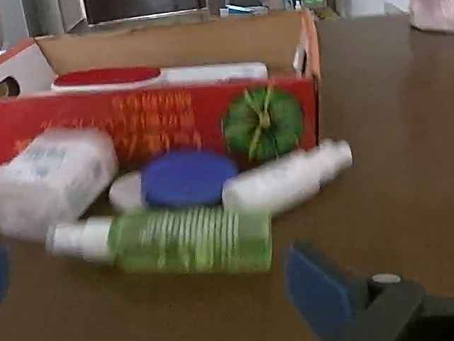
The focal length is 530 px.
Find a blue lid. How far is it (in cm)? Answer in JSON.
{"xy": [190, 179], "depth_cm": 34.3}
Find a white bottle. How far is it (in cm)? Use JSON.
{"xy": [289, 177], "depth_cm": 31.6}
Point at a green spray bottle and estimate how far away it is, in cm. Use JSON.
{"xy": [183, 241], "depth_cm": 27.3}
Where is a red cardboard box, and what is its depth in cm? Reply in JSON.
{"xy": [126, 121], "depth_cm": 38.3}
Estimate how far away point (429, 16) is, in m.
0.638
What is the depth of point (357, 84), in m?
0.506
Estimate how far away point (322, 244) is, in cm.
28.5
